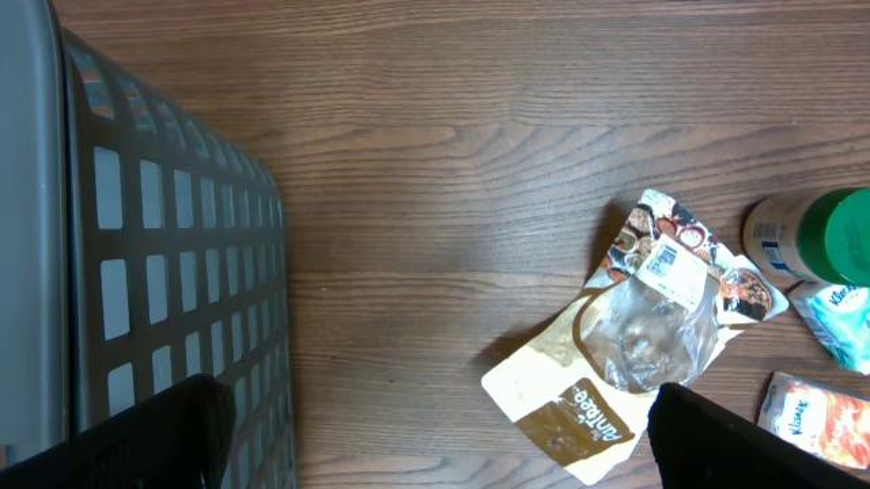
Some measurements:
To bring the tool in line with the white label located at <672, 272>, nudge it right.
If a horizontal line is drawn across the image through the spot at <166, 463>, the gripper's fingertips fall above it.
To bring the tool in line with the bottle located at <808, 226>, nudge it right.
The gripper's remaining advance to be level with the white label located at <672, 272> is 20.9 centimetres.
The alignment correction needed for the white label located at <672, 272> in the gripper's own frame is 17.2 centimetres right and 8.6 centimetres down.
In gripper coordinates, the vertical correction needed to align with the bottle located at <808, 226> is 4.4 centimetres down.
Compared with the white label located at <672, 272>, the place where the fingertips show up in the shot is lower.
